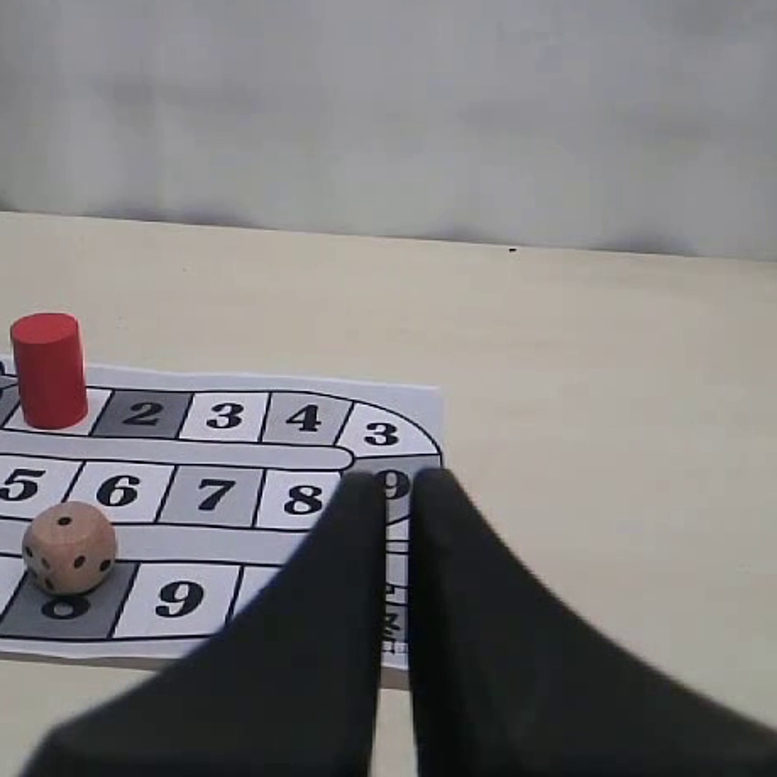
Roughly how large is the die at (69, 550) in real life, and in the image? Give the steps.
Physical size: about 3.9 cm
Edges: (69, 501), (69, 595)
Apparent size = 595 - 501 = 94 px
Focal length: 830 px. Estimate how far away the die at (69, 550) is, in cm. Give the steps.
Depth = focal length * physical size / apparent size = 830 * 3.9 / 94 = 34.4 cm
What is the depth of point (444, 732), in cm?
7.6
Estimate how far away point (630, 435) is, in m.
0.493
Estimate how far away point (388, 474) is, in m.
0.442
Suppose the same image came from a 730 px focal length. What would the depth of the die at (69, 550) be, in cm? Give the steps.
Depth = focal length * physical size / apparent size = 730 * 3.9 / 94 = 30.3 cm
